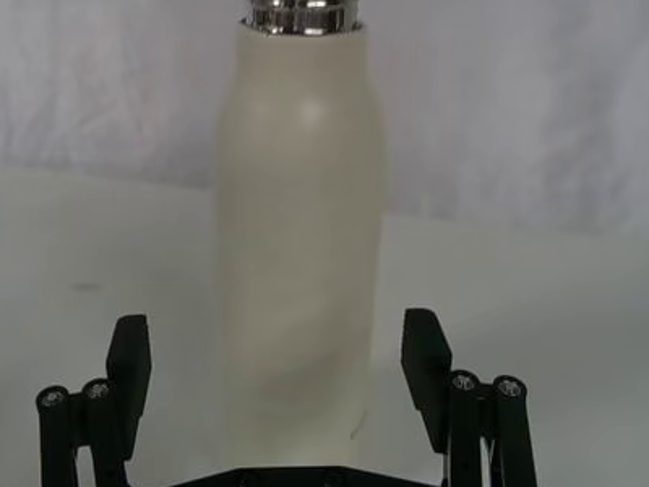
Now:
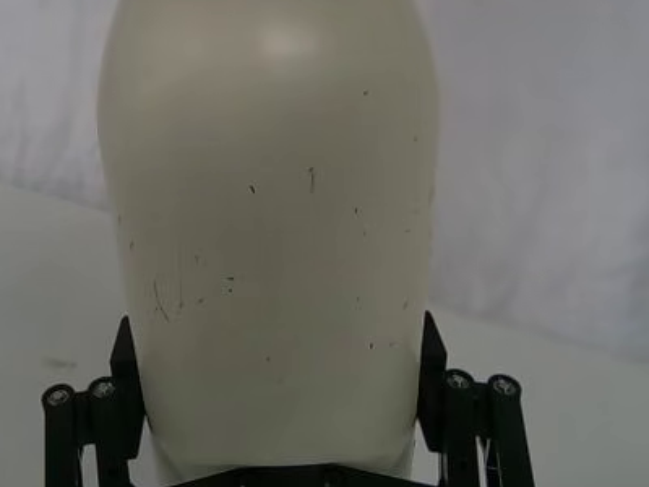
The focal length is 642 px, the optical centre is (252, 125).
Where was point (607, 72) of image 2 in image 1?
[506, 3]
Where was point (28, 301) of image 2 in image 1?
[48, 248]
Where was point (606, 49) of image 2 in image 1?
out of view
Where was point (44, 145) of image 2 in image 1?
[30, 129]
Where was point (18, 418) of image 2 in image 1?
[64, 327]
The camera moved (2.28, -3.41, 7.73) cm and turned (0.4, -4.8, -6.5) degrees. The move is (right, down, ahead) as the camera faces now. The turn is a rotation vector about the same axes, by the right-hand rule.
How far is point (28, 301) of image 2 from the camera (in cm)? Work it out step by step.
Match in image 1: (48, 248)
Lens distortion: small
With the camera's turn undone = (48, 248) rotated by (-0.4, 4.8, 6.5) degrees = (93, 229)
Disparity in y = 229 - 301 = -72 px
Pixels from centre = 229 - 125 = 104 px
Depth = (focal length * move down - pixels from centre * move ahead) / disparity = (642 * (-3.41) - 104 * 7.73) / (-72) = (-2189.22 - 803.92) / (-72) = -2993.14 / (-72) = 41.6 cm
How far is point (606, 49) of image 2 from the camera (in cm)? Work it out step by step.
Match in image 1: out of view, so can't triangulate
Depth: about 41.4 cm
